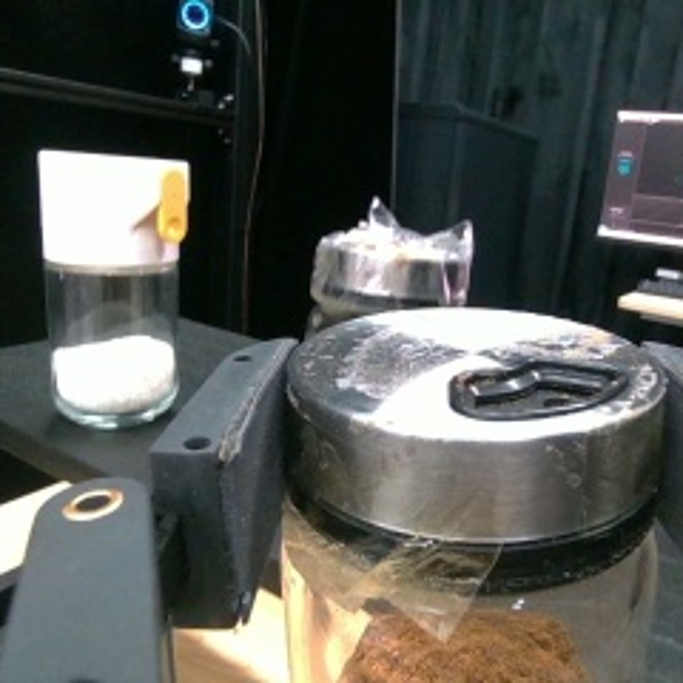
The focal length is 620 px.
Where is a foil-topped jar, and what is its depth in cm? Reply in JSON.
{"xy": [385, 268], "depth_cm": 19.9}
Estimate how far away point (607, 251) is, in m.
2.045
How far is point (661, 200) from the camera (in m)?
1.692
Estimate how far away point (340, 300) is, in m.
0.205
